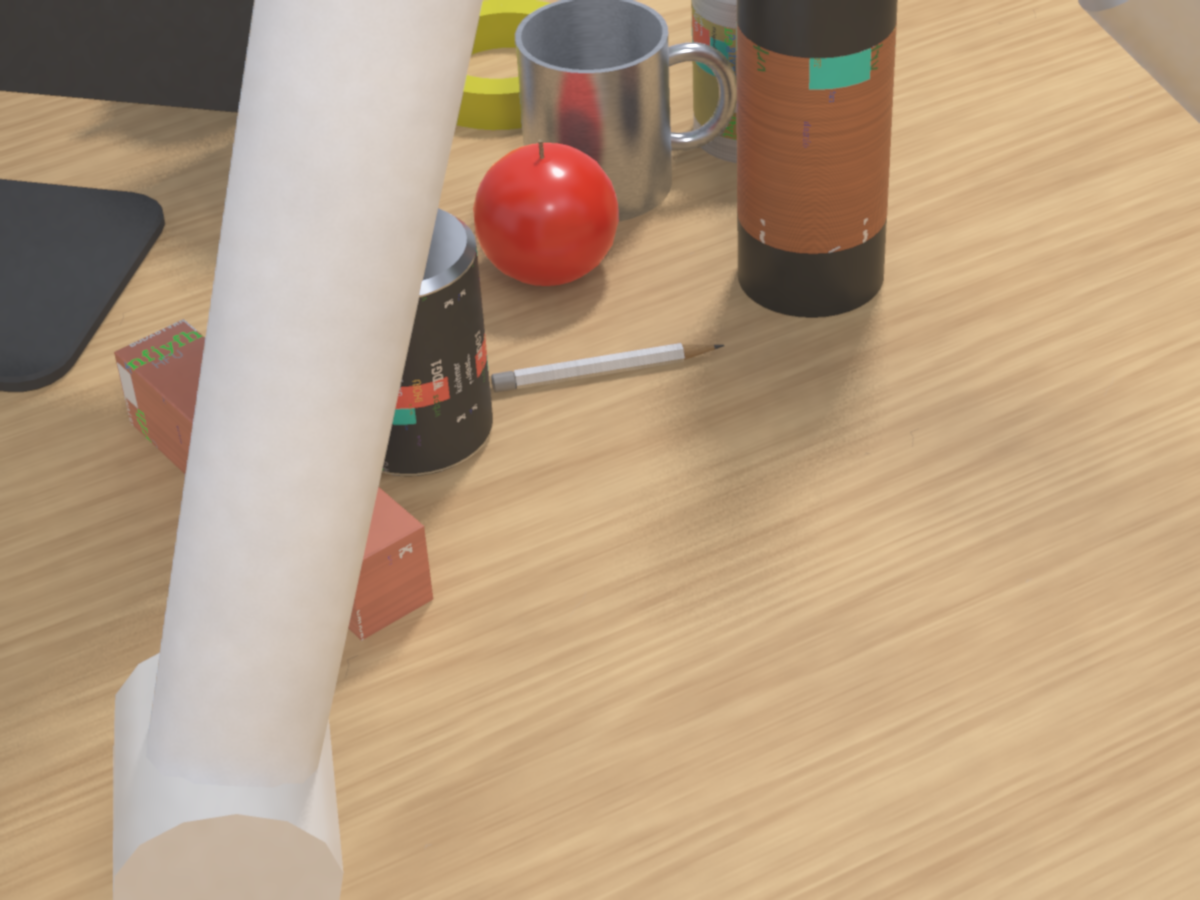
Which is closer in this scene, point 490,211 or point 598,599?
point 598,599

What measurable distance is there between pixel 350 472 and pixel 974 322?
0.586 meters

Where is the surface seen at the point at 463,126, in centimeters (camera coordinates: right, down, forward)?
(-7.9, -18.6, 127.3)

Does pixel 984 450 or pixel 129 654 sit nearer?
pixel 129 654

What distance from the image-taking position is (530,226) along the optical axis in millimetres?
1106

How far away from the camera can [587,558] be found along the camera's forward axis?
3.256ft

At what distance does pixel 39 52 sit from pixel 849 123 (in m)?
0.389

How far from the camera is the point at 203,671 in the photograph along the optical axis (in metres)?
0.628

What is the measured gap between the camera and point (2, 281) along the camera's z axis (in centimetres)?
115.8

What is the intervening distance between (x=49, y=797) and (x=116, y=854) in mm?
254

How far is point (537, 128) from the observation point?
3.839 ft

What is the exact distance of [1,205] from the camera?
1213 millimetres

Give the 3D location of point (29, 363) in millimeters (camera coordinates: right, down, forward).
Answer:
(-284, -43, 1103)

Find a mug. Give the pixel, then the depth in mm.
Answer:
(614, 98), 1144 mm

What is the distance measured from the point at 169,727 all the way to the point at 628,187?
1.951 ft

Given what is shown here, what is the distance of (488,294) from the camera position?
1148 millimetres

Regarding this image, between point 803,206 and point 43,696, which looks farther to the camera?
point 803,206

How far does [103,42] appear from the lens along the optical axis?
104.9 cm
